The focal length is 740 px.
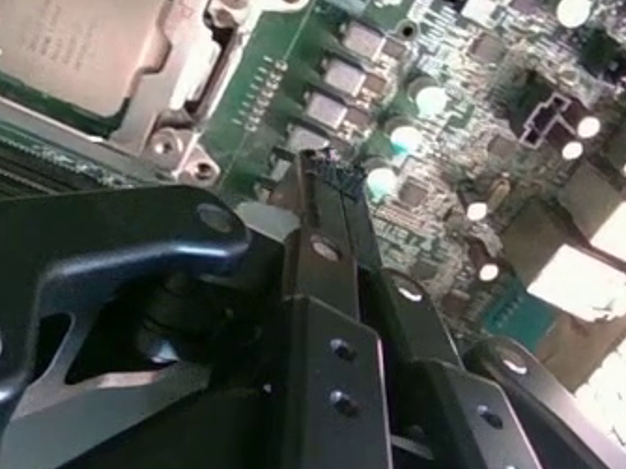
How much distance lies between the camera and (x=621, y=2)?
19.7 cm

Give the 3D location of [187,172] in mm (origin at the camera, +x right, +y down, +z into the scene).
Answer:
(-36, -18, 211)

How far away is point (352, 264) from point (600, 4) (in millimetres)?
119

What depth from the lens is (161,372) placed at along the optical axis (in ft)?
0.354

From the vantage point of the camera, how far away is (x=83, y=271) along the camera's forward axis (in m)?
0.090

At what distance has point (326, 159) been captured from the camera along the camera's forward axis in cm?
16.3

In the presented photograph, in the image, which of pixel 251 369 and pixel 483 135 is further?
pixel 483 135

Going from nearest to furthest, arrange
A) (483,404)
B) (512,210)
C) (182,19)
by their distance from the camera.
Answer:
(483,404) → (182,19) → (512,210)

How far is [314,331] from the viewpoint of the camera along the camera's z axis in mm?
94

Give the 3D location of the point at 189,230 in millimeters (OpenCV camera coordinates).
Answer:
(-18, -1, 108)

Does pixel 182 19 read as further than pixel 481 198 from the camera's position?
No

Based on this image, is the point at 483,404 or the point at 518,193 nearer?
the point at 483,404

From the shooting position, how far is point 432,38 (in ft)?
0.650

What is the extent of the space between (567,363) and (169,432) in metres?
0.169

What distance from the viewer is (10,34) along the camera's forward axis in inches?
7.19

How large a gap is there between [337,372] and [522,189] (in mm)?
149

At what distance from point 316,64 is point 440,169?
0.157 ft

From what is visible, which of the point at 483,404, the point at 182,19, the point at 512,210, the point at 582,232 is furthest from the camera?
the point at 512,210

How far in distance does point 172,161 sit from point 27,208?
112 millimetres

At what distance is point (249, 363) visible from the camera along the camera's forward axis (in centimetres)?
10.5

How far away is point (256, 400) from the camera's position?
8.7 centimetres

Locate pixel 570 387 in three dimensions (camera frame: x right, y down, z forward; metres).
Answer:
(0.073, 0.044, 0.215)

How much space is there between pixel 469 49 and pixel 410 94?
0.76 inches
